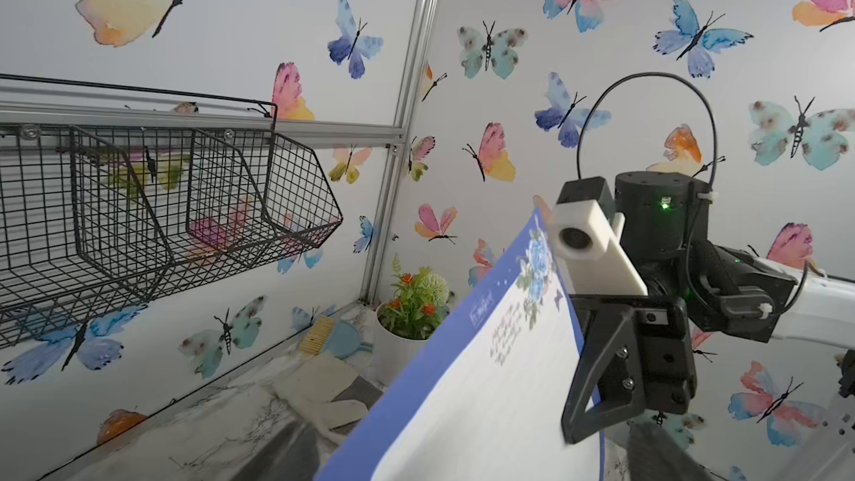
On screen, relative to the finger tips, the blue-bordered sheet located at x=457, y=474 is lower.
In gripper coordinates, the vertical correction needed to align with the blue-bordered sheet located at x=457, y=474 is 37 mm down.
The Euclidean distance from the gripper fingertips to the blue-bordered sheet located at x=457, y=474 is 40 mm.
